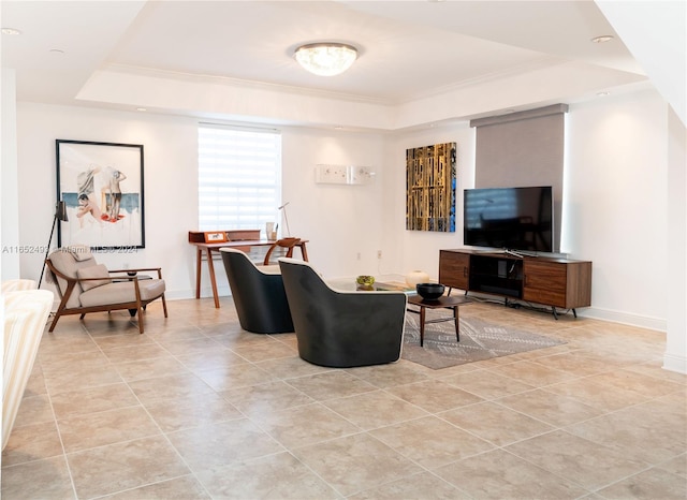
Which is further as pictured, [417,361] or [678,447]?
[417,361]

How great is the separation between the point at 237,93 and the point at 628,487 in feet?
20.0

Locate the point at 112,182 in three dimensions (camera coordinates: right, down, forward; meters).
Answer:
(-2.81, -0.82, 6.88)

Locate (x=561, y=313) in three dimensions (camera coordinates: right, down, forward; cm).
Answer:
(246, 72, 639)

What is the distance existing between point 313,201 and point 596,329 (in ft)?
14.4

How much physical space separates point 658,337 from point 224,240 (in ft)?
16.6

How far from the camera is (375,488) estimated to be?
244cm

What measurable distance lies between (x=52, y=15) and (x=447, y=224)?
581 cm

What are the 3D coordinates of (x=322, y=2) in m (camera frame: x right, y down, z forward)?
(-0.16, -1.92, 4.39)

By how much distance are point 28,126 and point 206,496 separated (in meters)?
5.55

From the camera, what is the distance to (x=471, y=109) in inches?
277

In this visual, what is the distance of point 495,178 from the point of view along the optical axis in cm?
724

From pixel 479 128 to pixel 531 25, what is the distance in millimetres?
3813

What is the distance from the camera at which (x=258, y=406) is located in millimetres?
3439

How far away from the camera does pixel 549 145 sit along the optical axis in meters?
6.54

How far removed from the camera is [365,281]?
518cm

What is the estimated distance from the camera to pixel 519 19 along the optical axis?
3598mm

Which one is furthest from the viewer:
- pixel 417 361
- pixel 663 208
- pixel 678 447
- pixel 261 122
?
pixel 261 122

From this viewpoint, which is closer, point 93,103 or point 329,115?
point 93,103

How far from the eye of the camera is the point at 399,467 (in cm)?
265

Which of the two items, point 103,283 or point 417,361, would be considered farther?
point 103,283

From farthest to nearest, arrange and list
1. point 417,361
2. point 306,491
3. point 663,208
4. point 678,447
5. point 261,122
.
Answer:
1. point 261,122
2. point 663,208
3. point 417,361
4. point 678,447
5. point 306,491

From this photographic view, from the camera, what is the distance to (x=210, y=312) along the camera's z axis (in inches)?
254
